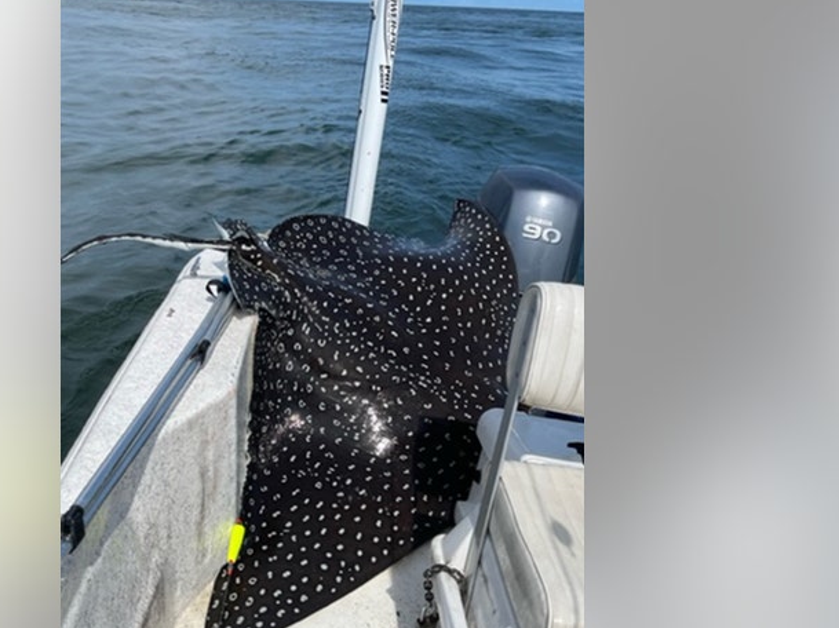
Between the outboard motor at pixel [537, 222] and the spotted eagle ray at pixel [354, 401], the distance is 141 cm.
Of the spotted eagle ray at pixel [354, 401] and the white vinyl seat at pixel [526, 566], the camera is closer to the white vinyl seat.
